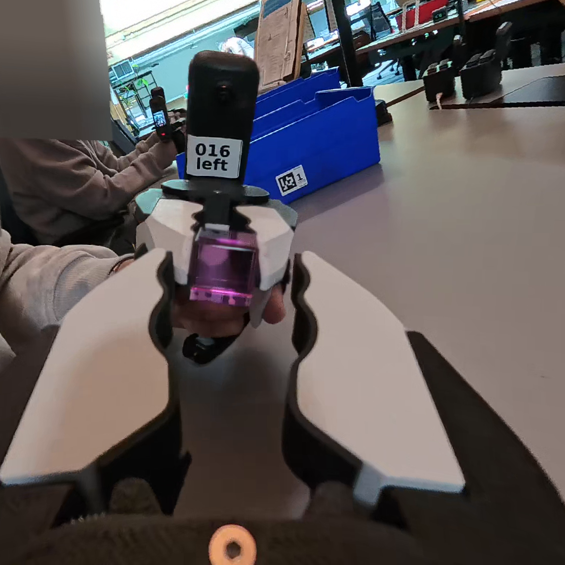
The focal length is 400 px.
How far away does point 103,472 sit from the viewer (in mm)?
61

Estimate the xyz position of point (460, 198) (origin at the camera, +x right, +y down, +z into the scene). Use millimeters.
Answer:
(171, -84, 416)

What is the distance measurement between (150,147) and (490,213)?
98.8cm

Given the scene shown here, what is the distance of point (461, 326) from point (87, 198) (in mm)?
1006

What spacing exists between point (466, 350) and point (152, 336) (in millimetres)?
211

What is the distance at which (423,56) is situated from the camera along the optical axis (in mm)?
3109

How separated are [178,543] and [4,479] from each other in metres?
0.031

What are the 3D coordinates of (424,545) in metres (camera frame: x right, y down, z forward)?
(0.018, 0.034, 0.055)

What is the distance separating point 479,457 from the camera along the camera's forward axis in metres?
0.072

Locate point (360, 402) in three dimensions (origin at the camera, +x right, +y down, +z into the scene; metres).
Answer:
(0.014, 0.023, 0.079)

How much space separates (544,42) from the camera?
2.174m

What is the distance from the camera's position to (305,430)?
7.3 centimetres

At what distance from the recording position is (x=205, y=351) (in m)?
0.276

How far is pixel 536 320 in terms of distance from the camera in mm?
253

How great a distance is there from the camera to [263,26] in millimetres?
1363

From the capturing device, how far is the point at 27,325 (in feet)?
1.114
